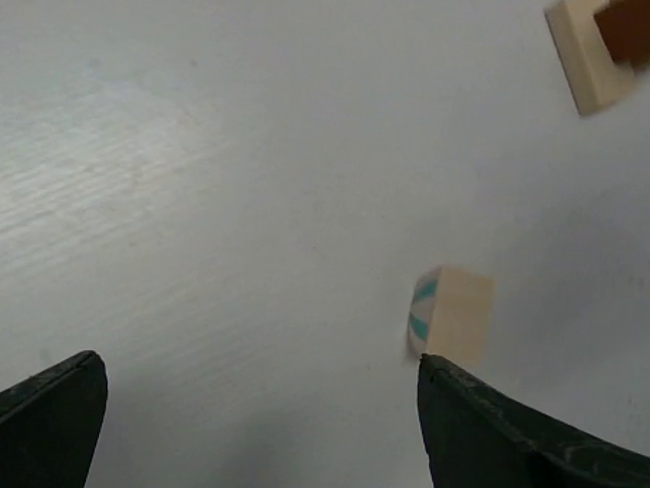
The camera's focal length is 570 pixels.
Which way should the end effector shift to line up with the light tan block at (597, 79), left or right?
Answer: Right for the light tan block at (597, 79).
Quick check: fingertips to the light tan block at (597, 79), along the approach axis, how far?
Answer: I'd say 19.5 cm.
